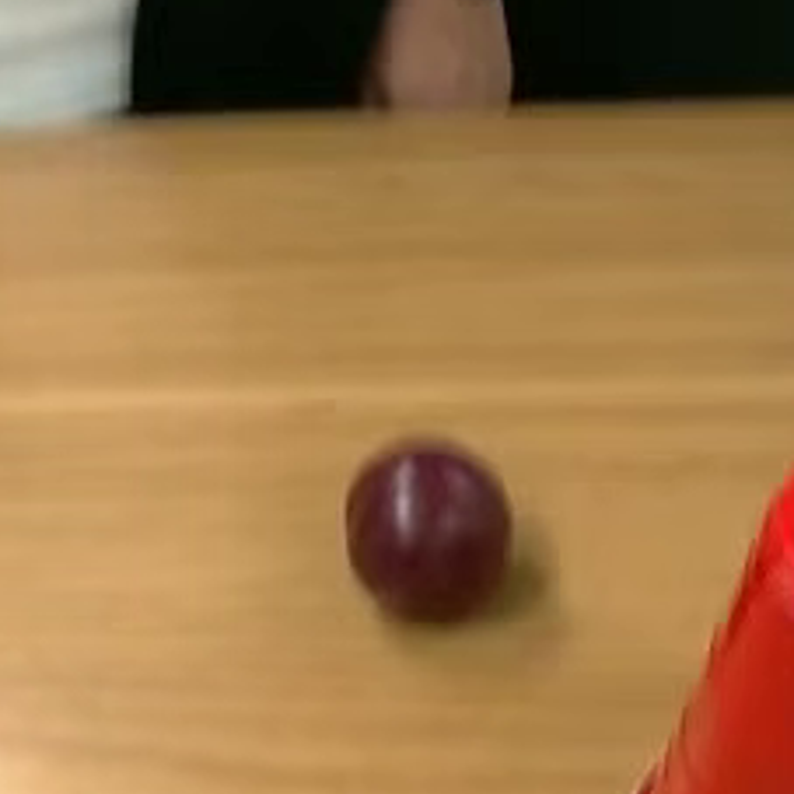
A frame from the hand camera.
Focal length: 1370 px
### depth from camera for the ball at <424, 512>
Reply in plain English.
The estimated depth of the ball at <424, 512> from the camera is 39.2 centimeters.

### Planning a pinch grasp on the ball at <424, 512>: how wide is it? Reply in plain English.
The width across the ball at <424, 512> works out to 4.8 centimeters.

